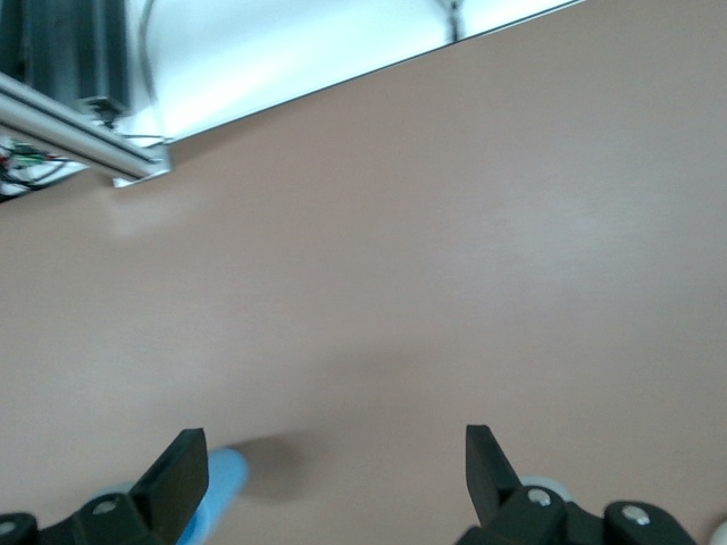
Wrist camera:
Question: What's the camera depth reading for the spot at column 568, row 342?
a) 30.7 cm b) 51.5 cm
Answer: b)

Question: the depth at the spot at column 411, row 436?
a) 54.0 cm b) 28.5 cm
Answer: a)

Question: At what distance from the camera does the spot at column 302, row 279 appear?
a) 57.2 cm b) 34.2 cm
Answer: a)

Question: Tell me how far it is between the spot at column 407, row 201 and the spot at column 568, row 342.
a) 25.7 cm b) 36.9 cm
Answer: a)

